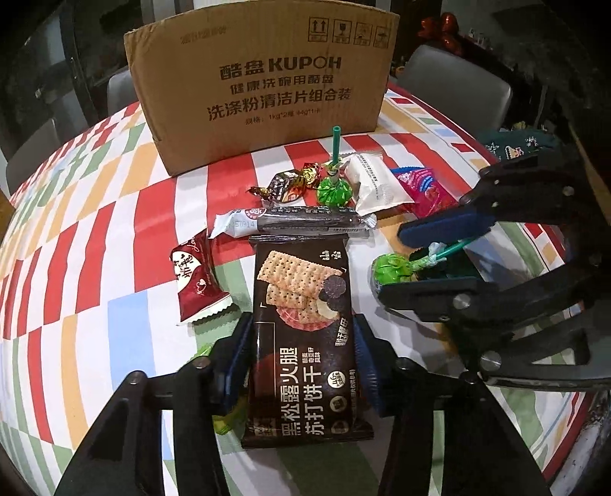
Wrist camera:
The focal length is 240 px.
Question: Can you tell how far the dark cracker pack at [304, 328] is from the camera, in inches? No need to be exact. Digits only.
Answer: 4

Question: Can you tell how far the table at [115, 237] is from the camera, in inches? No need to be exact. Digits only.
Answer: 6

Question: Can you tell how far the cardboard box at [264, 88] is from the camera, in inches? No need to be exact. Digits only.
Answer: 6

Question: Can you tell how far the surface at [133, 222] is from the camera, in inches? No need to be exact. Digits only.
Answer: 6

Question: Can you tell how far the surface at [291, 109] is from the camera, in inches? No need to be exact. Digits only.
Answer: 7

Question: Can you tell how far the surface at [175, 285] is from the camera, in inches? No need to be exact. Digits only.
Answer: 5

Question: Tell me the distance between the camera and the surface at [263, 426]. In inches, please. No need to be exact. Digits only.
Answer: 3

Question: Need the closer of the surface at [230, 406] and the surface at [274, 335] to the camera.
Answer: surface at [230, 406]

